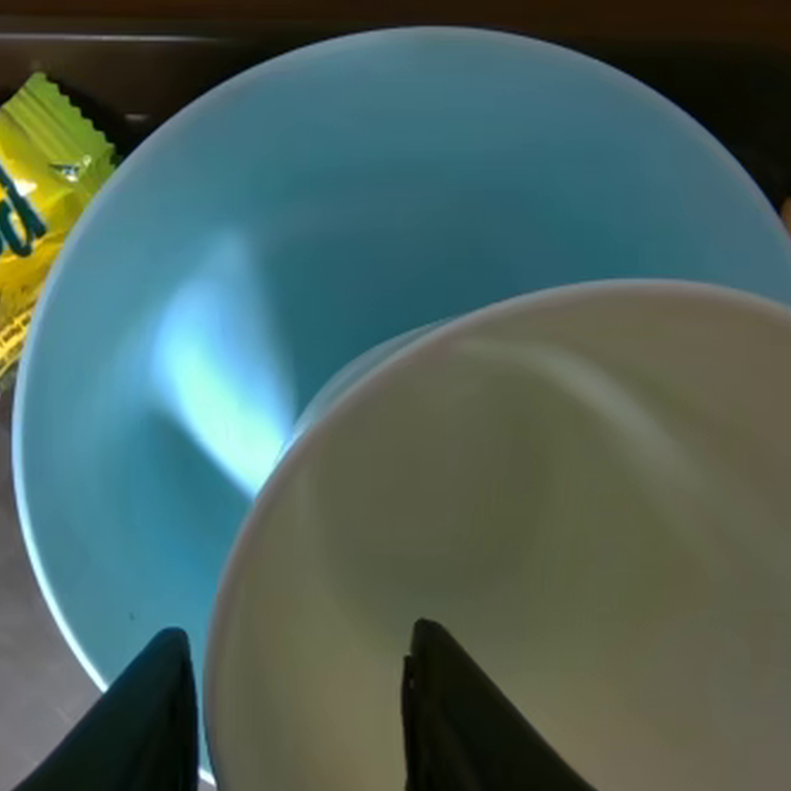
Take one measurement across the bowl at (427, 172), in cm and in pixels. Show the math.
True span: about 11.2 cm
Edges: (16, 491), (672, 106)
Span in pixels = sqrt((672 - 16)^2 + (491 - 106)^2) = 761 px
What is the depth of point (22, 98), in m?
0.143
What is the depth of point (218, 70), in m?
0.151
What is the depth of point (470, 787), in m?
0.063
